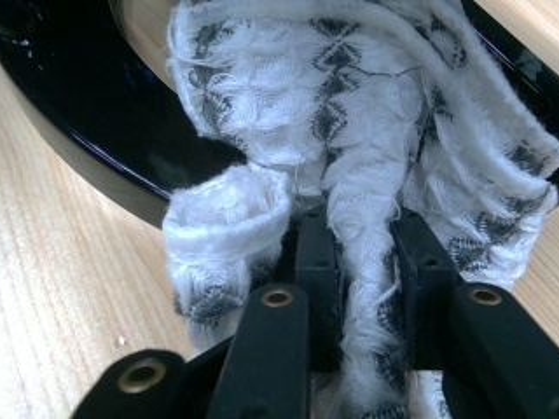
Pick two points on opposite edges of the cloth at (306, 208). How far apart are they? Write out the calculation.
True size ≈ 8.7 cm
Edge pixels: (170, 208), (551, 208)
Size in pixels = 551 - 170 = 381 px
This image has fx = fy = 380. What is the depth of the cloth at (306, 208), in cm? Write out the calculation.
Depth = focal length * true size / size in pixels = 380 * 8.7 / 381 = 8.7 cm
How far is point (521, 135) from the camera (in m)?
0.089
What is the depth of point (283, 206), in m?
0.088
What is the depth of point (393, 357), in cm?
7.4
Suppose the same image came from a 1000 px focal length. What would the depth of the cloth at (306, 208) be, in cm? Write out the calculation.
Depth = focal length * true size / size in pixels = 1000 * 8.7 / 381 = 22.8 cm
